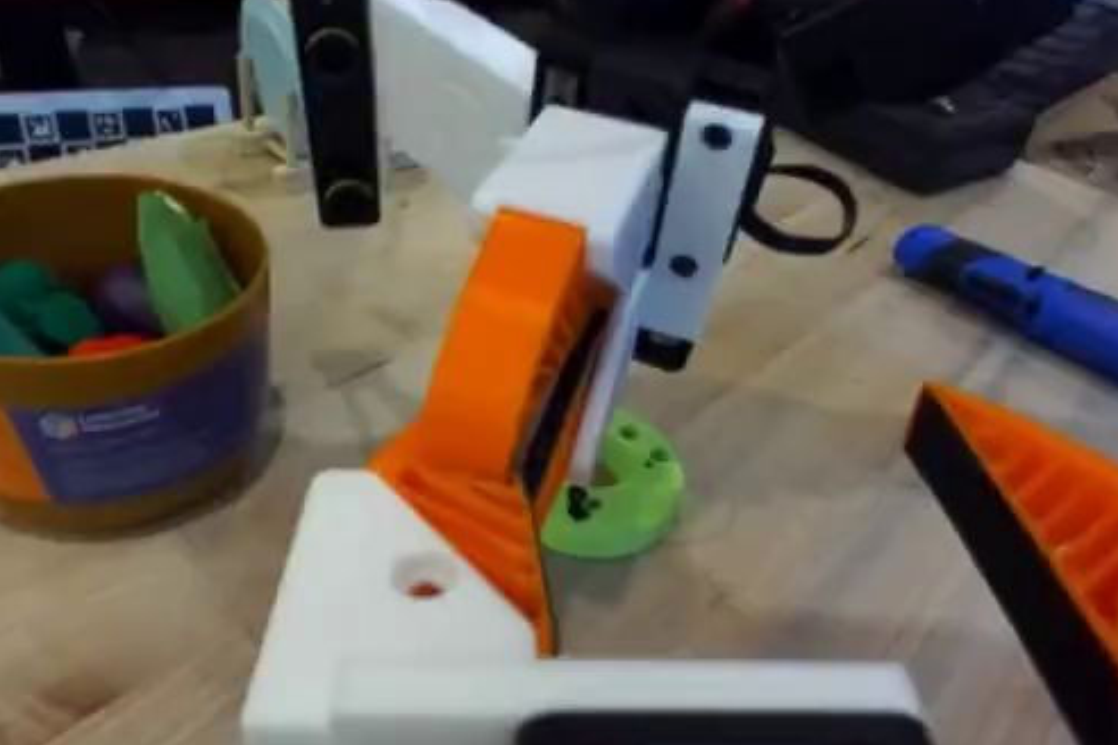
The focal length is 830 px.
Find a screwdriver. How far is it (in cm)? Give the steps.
Pixel: (1053, 310)
Endpoints: (1042, 346), (1073, 280)
Apparent size = sqrt((1073 - 1042)**2 + (346 - 280)**2) = 73 px
Physical size ~ 4.6 cm
Distance = focal length * physical size / apparent size = 830 * 4.6 / 73 = 52.3 cm
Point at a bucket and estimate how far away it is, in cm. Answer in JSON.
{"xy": [67, 382], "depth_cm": 27.6}
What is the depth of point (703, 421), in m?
0.447
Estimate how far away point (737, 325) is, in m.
0.527
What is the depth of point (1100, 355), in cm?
52.5
